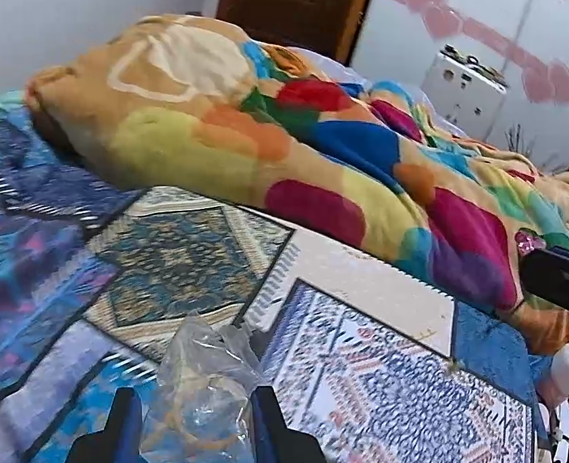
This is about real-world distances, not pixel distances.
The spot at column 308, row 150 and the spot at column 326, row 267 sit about 0.20 meters from each other.
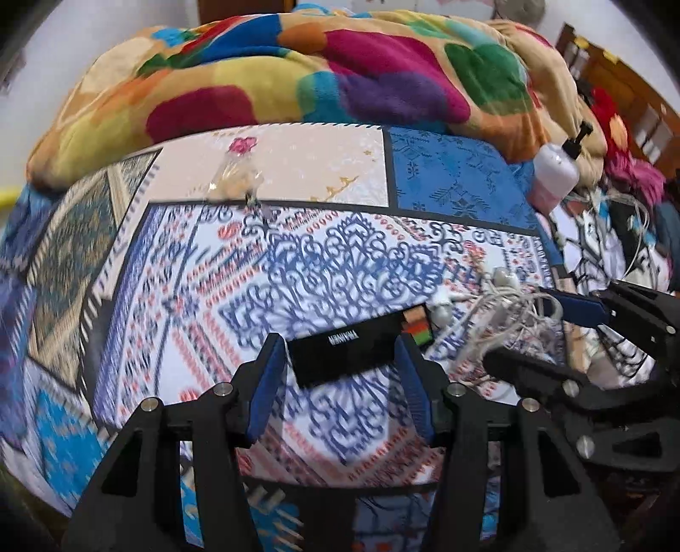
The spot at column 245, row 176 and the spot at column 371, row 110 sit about 0.16 meters from each other.
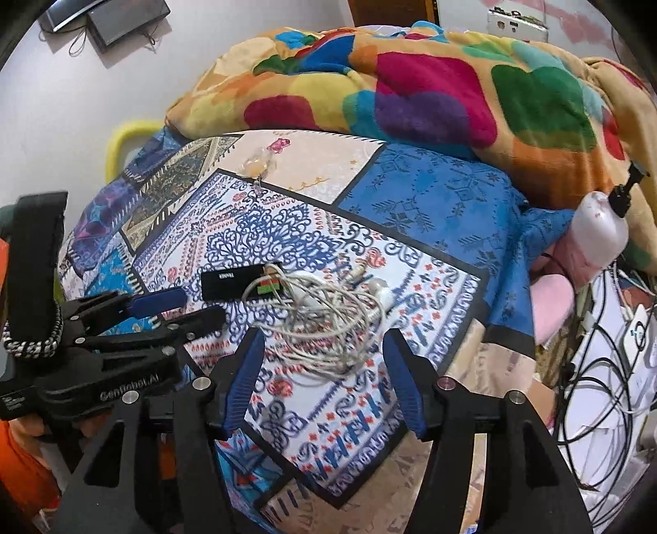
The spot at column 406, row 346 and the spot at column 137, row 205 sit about 0.47 meters from each other.
